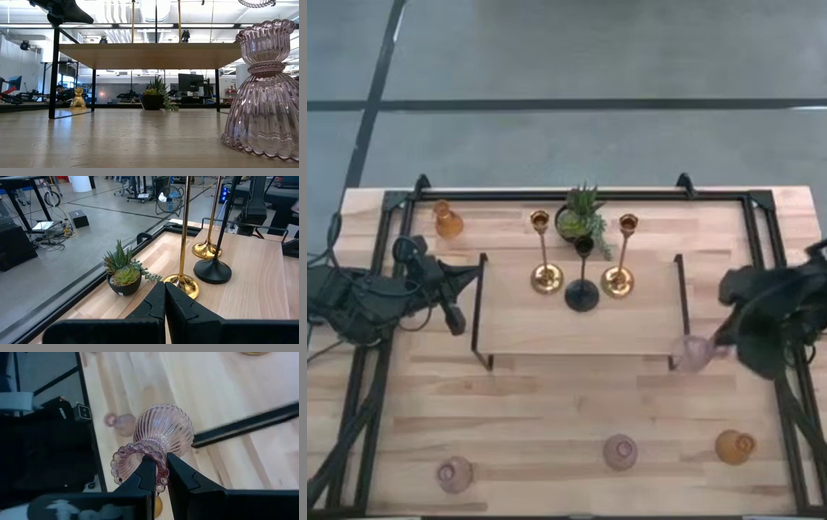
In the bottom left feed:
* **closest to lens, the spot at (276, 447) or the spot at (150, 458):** The spot at (150, 458)
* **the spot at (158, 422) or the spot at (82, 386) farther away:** The spot at (82, 386)
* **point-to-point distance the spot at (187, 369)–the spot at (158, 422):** 171 millimeters
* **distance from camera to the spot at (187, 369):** 259 millimeters
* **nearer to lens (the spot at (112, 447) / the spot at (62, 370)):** The spot at (112, 447)
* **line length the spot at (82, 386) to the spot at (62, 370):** 1628 millimeters
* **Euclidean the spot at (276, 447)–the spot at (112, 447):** 411 millimeters
